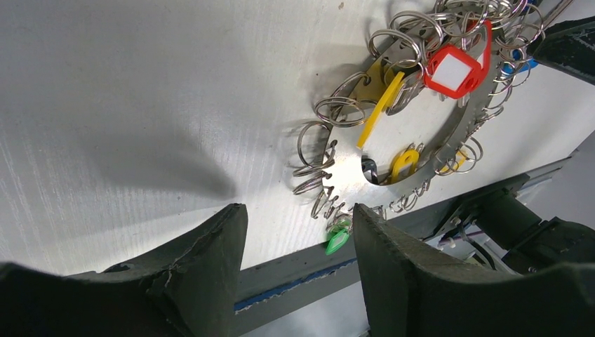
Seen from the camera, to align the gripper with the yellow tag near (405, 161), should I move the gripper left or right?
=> right
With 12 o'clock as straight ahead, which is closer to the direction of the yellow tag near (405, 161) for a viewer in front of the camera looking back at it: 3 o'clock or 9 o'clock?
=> 9 o'clock
